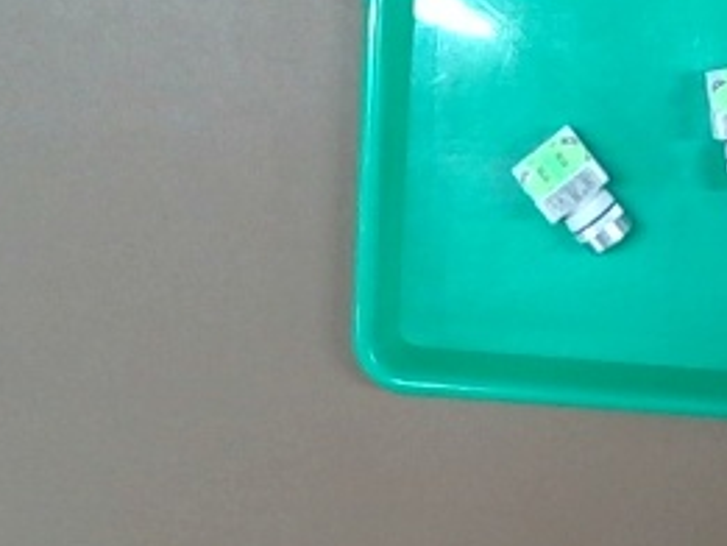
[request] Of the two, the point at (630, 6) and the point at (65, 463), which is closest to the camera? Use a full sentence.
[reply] Of the point at (630, 6) and the point at (65, 463), nearest the camera position is the point at (630, 6).
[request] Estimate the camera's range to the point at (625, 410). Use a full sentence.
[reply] From the look of it, the point at (625, 410) is 22.8 inches from the camera.
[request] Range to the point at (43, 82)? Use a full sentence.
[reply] From where the picture was taken, the point at (43, 82) is about 24.0 inches away.
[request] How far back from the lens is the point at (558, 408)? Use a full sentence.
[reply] The point at (558, 408) sits 23.1 inches from the camera.
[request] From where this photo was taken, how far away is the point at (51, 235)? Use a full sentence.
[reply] Seen from the camera, the point at (51, 235) lies at a depth of 24.5 inches.
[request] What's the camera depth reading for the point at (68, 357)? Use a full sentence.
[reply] In camera coordinates, the point at (68, 357) has a depth of 25.0 inches.
